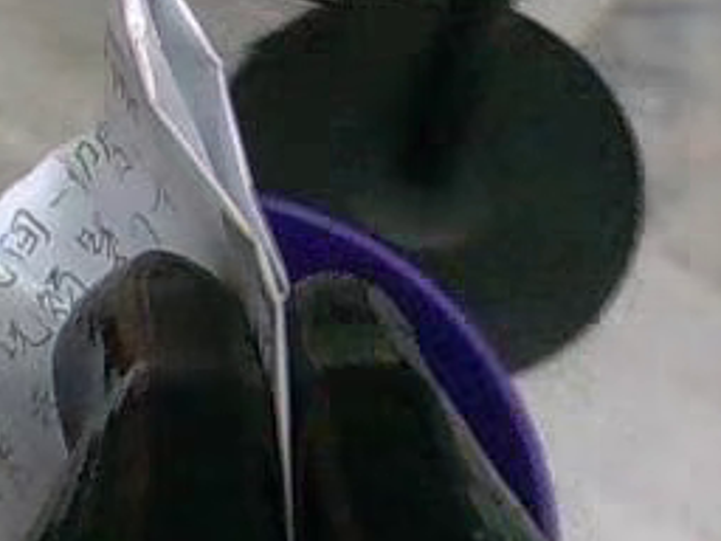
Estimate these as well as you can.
what is distance of the spot at pixel 525,204 to the camera
a. 31.2 in b. 16.5 in
-> a.
Of the two, the spot at pixel 682,32 and the spot at pixel 423,426, which one is farther back?
a. the spot at pixel 682,32 b. the spot at pixel 423,426
-> a.
Judge whether the spot at pixel 325,52 lies more than 50 in away from the camera.
a. Yes b. No
-> b.
Please estimate how far the spot at pixel 325,52 lies from the spot at pixel 592,207.
a. 26.5 in b. 8.2 in c. 4.6 in d. 14.8 in
-> b.
